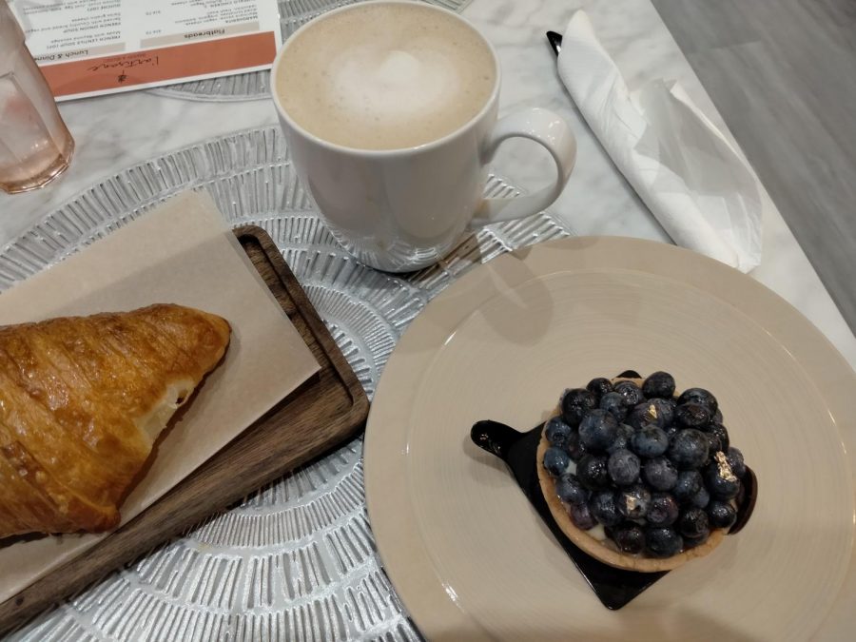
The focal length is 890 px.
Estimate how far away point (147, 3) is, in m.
0.57
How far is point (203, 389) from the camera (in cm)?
40.5
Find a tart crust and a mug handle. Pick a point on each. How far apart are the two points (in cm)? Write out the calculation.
Tart crust: pixel (601, 546), depth ≈ 34.7 cm
Mug handle: pixel (550, 142), depth ≈ 37.0 cm
Offset across the image ≈ 16.3 cm
Depth offset = 37.0 - 34.7 = 2.3 cm
Distance = sqrt(offset across the image^2 + depth offset^2) = sqrt(16.3^2 + 2.3^2) = 16.5 cm
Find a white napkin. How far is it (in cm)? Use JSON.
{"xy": [667, 153], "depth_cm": 48.0}
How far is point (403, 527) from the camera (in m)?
0.35
